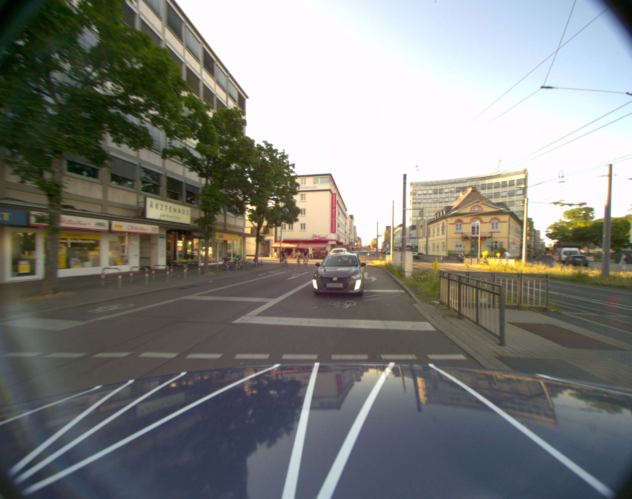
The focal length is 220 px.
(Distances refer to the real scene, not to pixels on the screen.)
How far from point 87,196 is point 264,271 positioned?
11.0 m

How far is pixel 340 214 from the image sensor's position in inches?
2305

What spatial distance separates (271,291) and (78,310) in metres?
5.77

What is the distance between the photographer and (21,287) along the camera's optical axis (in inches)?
346

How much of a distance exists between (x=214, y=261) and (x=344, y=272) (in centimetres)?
1773

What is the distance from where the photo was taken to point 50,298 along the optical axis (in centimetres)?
705

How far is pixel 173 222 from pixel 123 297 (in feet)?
25.8

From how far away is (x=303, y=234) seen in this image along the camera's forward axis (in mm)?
42704

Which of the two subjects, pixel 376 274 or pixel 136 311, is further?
pixel 376 274

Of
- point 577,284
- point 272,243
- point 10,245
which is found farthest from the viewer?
point 272,243

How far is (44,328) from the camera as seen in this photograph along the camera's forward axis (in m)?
5.06

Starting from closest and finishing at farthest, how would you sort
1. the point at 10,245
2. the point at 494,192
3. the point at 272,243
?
1. the point at 10,245
2. the point at 272,243
3. the point at 494,192

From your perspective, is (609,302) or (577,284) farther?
(577,284)

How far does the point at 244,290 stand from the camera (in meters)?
9.74

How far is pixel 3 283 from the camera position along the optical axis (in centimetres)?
886

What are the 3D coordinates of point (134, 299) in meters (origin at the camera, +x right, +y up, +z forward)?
(-6.49, -1.70, 7.88)

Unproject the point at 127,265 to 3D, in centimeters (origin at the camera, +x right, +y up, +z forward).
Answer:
(-1150, -81, 1347)

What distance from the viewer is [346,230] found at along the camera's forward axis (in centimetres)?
7676

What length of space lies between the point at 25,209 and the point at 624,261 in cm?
4783

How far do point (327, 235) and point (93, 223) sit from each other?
32116mm

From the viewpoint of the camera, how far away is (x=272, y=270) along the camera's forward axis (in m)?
19.6

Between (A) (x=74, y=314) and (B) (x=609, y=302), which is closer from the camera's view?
(A) (x=74, y=314)

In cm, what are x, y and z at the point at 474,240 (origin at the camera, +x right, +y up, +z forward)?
(3040, 216, 4278)
